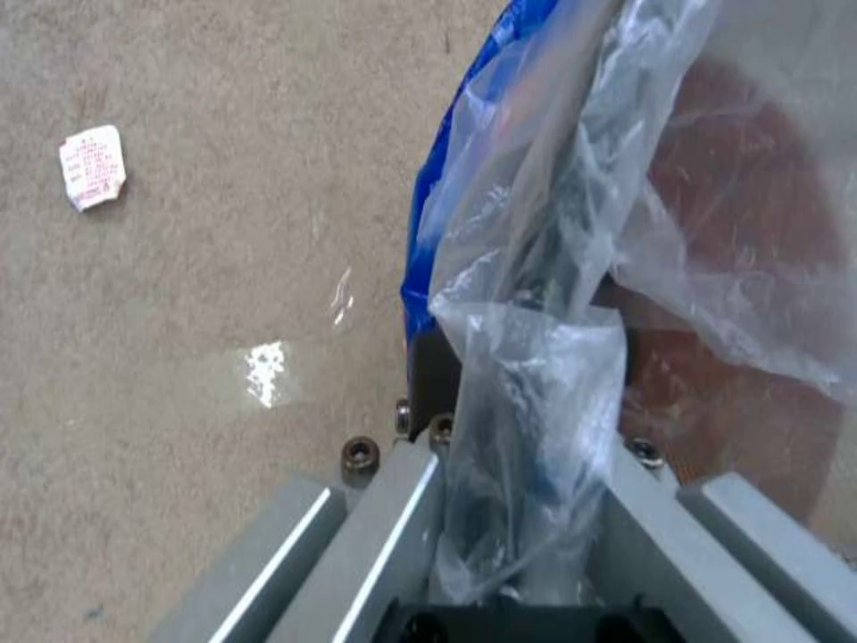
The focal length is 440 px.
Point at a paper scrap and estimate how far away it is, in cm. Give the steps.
Pixel: (92, 167)
Edges: (63, 174), (124, 162)
Span in pixels = sqrt((124 - 63)^2 + (174 - 162)^2) = 62 px
Actual span ≈ 4.9 cm
Distance = focal length * actual span / span in pixels = 440 * 4.9 / 62 = 34.8 cm
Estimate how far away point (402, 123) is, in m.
0.400
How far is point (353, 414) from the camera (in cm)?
39.1
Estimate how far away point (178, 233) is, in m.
0.372
